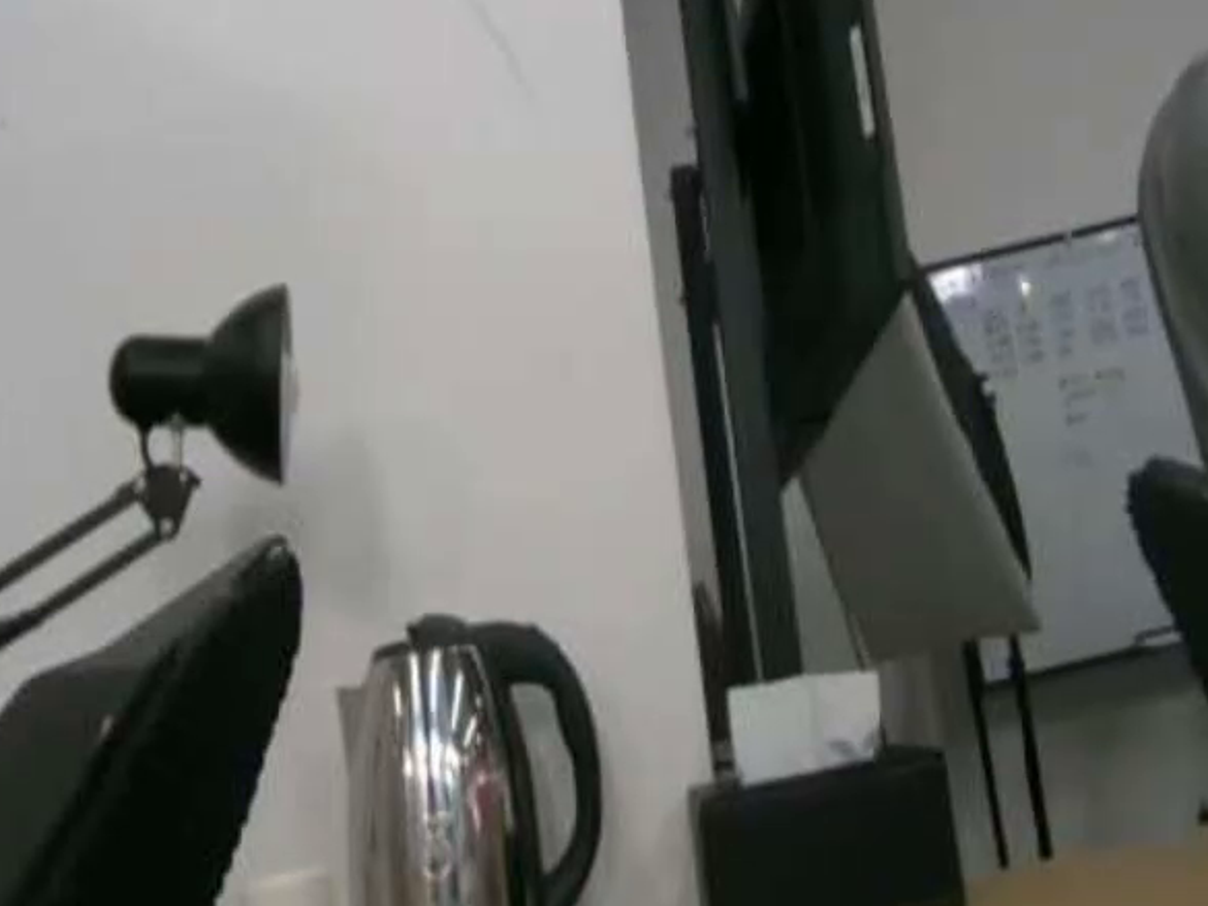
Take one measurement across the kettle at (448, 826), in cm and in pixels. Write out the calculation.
Real span ~ 19.9 cm
Edge pixels: (352, 826), (599, 826)
Span in the image = 599 - 352 = 247 px
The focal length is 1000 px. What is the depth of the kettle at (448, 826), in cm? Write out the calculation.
Depth = focal length * real span / span in the image = 1000 * 19.9 / 247 = 80.6 cm
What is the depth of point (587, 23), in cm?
98.7
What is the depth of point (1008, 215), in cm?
307.4
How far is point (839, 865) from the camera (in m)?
0.77
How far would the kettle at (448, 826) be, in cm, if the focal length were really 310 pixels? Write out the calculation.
Depth = focal length * real span / span in the image = 310 * 19.9 / 247 = 25.0 cm
